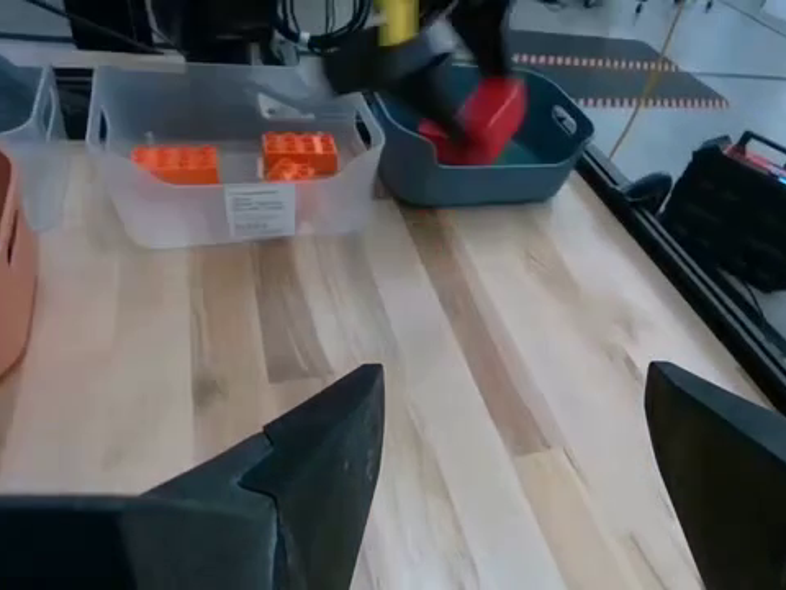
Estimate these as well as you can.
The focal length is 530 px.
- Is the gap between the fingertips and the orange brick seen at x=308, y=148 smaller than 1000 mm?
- yes
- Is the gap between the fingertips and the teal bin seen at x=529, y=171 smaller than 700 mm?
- yes
